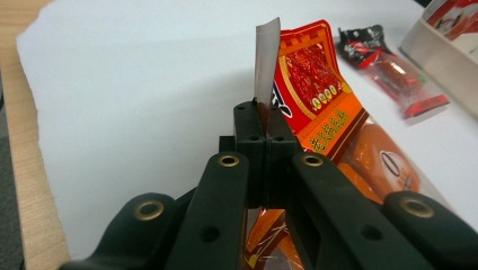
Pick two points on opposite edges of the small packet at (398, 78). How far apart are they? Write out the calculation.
True span ≈ 15.3 cm
Edge pixels: (351, 29), (428, 110)
Span in pixels = √((428 - 351)² + (110 - 29)²) = 112 px
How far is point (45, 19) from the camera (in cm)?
20.8
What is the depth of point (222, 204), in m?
0.06
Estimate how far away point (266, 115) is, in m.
0.10
